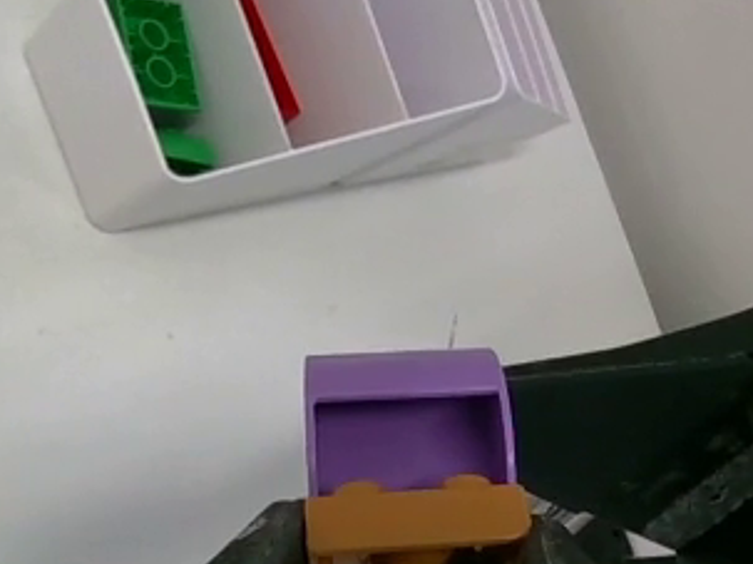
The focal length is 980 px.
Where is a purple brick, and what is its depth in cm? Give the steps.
Position in the image: (398, 418)
Edges: (306, 426), (510, 414)
Span in the image = sqrt((510 - 306)^2 + (426 - 414)^2) = 204 px
Real span: about 3.2 cm
Depth = focal length * real span / span in the image = 980 * 3.2 / 204 = 15.4 cm
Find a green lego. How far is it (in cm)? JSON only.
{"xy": [155, 38], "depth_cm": 40.9}
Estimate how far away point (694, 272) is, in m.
0.770
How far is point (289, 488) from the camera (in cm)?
48.7
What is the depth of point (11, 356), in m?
0.398
